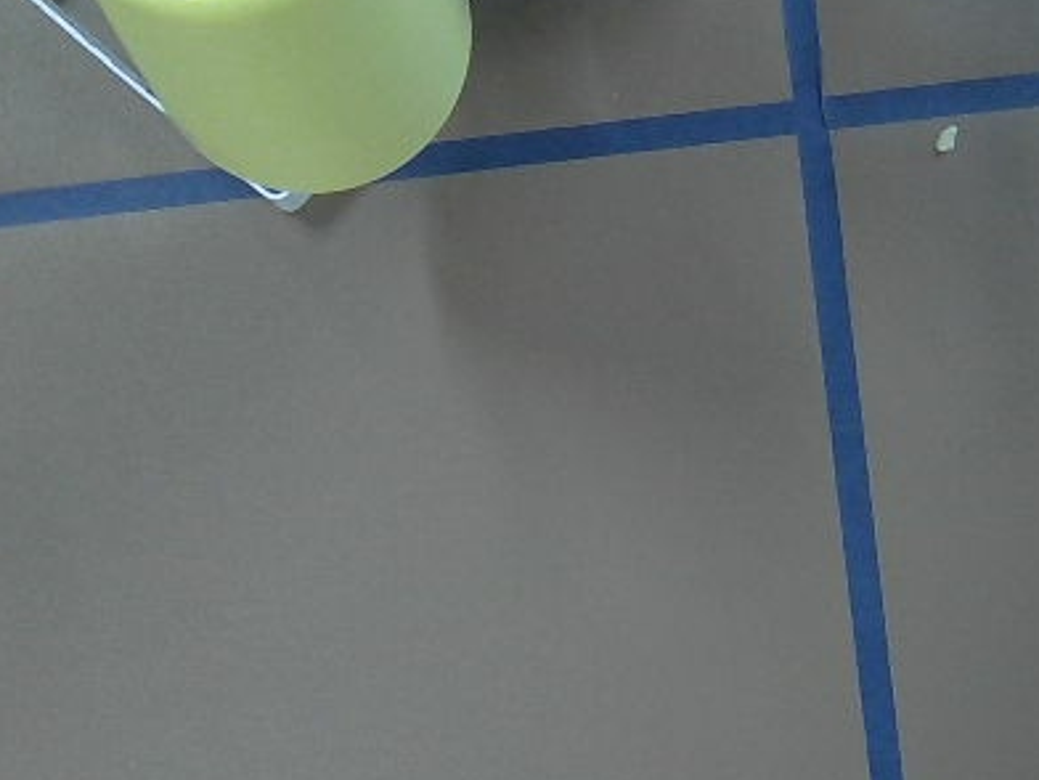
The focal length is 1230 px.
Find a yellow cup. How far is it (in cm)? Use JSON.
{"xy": [300, 49], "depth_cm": 22.7}
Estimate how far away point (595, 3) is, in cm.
36.5
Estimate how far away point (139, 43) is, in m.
0.231
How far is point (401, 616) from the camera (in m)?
0.371
